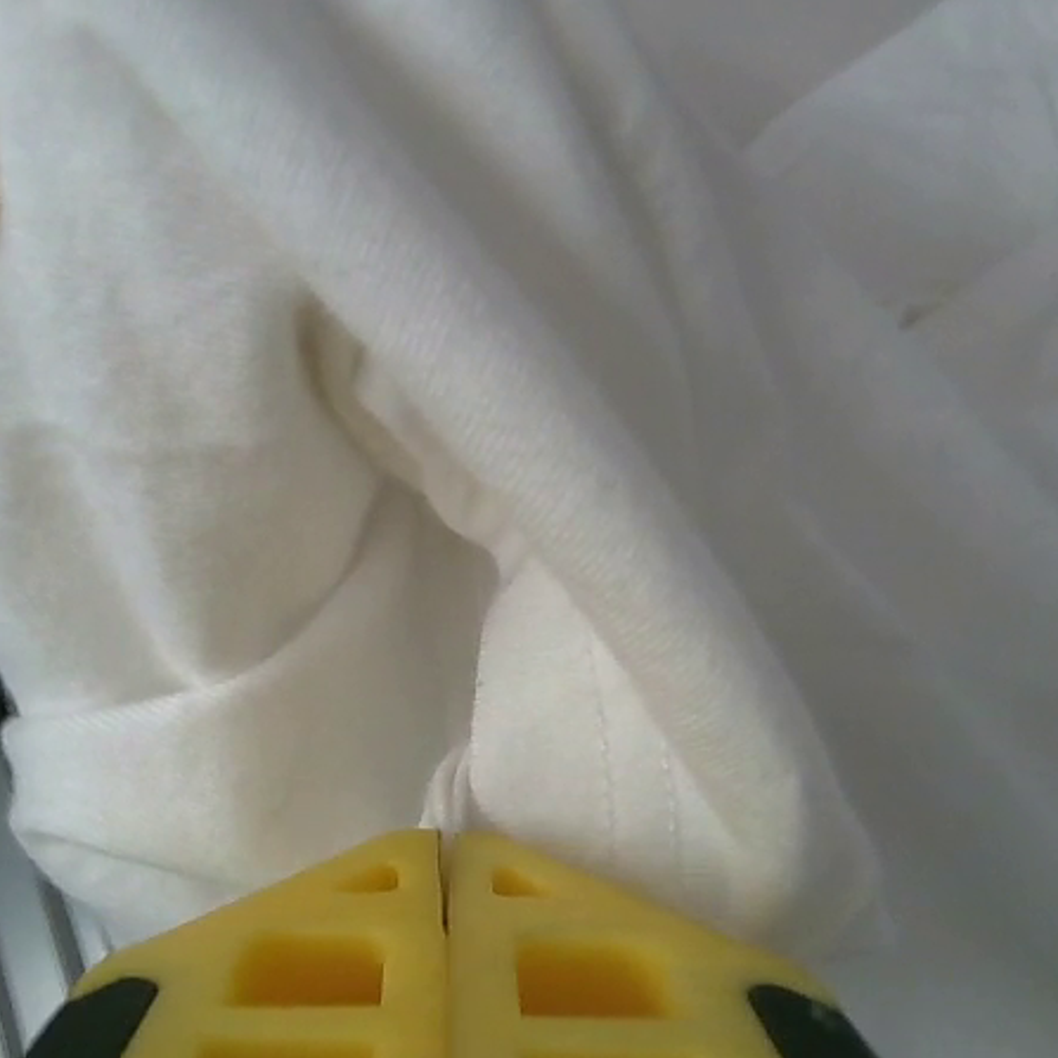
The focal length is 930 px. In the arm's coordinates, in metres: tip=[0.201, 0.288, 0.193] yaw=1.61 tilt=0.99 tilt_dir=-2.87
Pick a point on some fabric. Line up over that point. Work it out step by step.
Fabric: pixel (592, 465)
Where the gripper would land: (665, 972)
Gap right in the image: about 0.021 m, ignoring height (the point only appears left of the landing spot because of the viewpoint)
Gap up in the image: about 0.027 m
Image right, in the arm's axes = (cos(yaw), sin(yaw)) = (cos(1.61), sin(1.61)) = (-0.039, 0.999)
Image up, in the arm's axes = (-sin(yaw), cos(yaw)) = (-0.999, -0.039)
Move = gap right * image right + gap up * image up = 0.021 * (-0.039, 0.999) + 0.027 * (-0.999, -0.039) = (-0.028, 0.020) m
New position = tip + move = (0.201, 0.288) + (-0.028, 0.020) = (0.173, 0.308) m
Length of the move = sqrt((-0.028)^2 + 0.020^2) = 0.034 m
Already lined up (within 0.02 m)? 0.034 >= 0.02, so no
